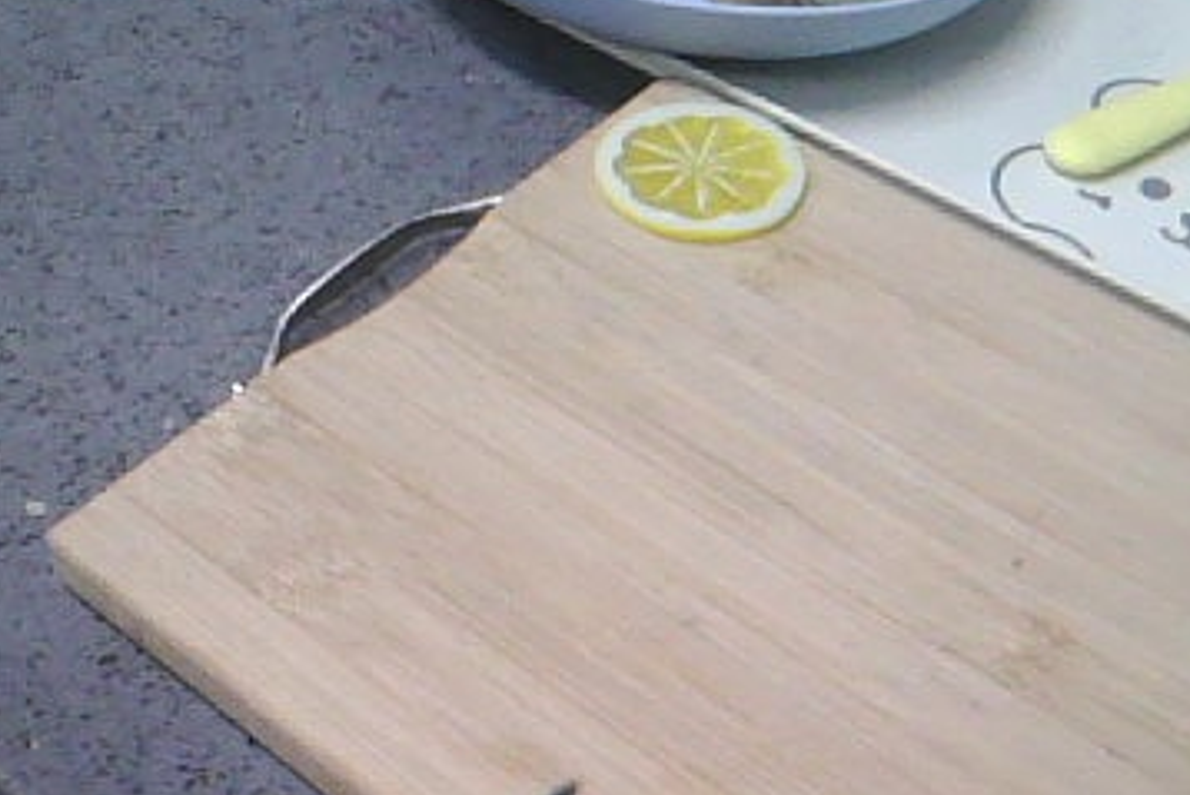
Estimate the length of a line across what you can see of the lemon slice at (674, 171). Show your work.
True size ≈ 5.8 cm
Edges: (596, 171), (806, 171)
Size in the image = 806 - 596 = 210 px
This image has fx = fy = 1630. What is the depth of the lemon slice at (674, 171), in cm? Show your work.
Distance from the camera = focal length × true size / size in the image = 1630 × 5.8 / 210 = 45.0 cm
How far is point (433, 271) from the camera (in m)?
0.429
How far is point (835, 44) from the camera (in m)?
0.483
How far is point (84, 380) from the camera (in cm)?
42.2
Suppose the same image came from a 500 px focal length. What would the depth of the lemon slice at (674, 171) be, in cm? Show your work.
Distance from the camera = focal length × true size / size in the image = 500 × 5.8 / 210 = 13.8 cm
